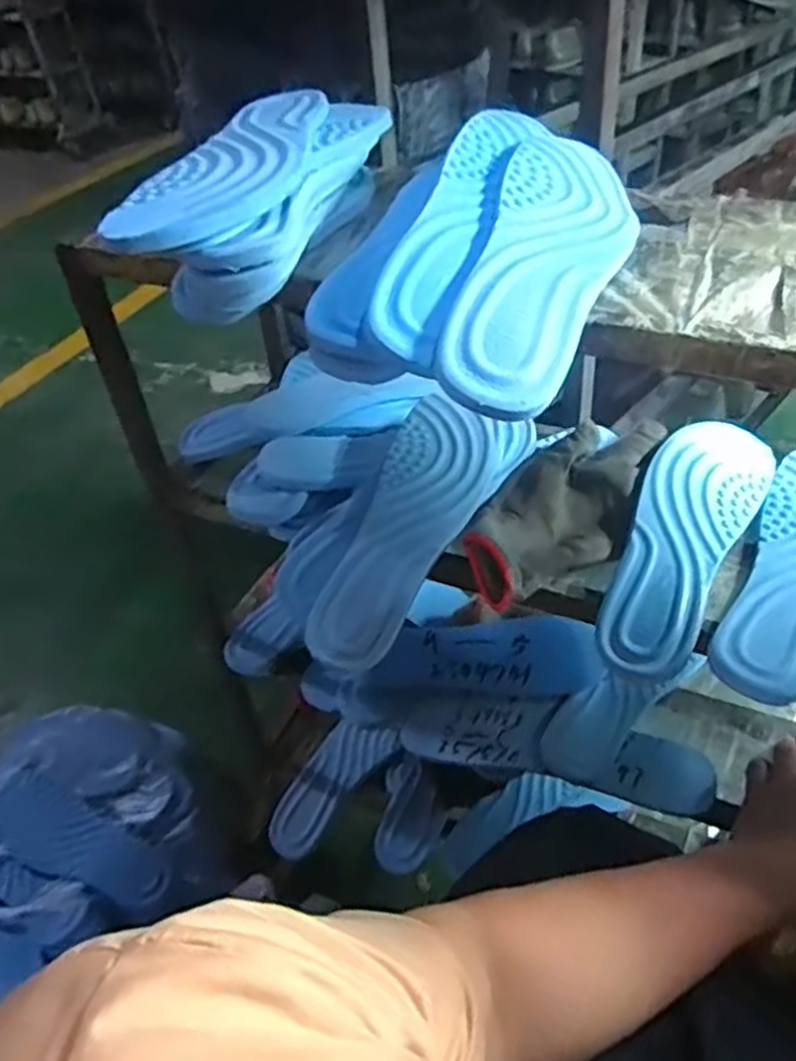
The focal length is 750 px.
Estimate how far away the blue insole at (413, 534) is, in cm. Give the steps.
Opposite edges: (471, 412), (336, 671)
Physical span ≈ 21.4 cm
Span in pixels = √((471 - 336)² + (671 - 412)²) = 292 px
Depth = focal length · physical span / span in pixels = 750 · 21.4 / 292 = 55.0 cm
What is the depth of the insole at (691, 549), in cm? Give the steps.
Opposite edges: (734, 425), (619, 672)
Physical span ≈ 19.4 cm
Span in pixels = √((734 - 619)² + (672 - 425)²) = 272 px
Depth = focal length · physical span / span in pixels = 750 · 19.4 / 272 = 53.5 cm
